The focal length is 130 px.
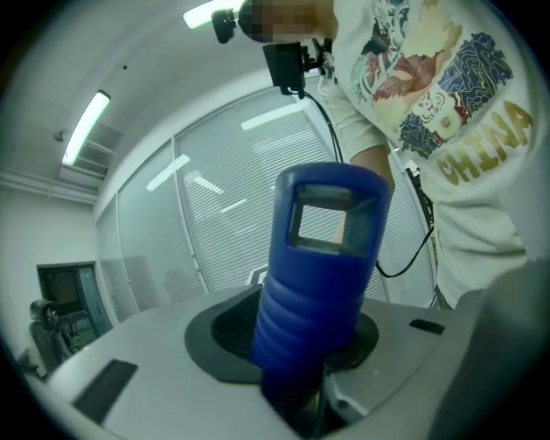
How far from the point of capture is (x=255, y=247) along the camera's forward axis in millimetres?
938

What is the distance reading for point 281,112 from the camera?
39.77 inches

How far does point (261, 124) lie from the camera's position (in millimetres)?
1024

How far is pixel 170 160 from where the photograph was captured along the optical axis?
3.783ft

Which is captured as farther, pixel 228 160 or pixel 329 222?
pixel 228 160

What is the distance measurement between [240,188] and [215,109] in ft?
3.286

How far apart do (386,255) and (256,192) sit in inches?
43.04

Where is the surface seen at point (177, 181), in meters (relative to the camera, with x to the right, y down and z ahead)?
(-0.951, -0.371, 1.095)

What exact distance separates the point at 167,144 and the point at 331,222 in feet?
6.302

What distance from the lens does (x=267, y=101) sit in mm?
1044

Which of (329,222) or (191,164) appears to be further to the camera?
(191,164)

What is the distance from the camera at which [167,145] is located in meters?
1.190

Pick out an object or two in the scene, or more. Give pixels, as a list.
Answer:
- blue grip [323,259]

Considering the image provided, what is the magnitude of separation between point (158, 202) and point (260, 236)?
1162 millimetres

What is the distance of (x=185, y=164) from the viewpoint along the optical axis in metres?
1.106

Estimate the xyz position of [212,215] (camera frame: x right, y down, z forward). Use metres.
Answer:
(-0.508, -0.035, 1.014)

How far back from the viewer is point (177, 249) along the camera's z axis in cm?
104.2
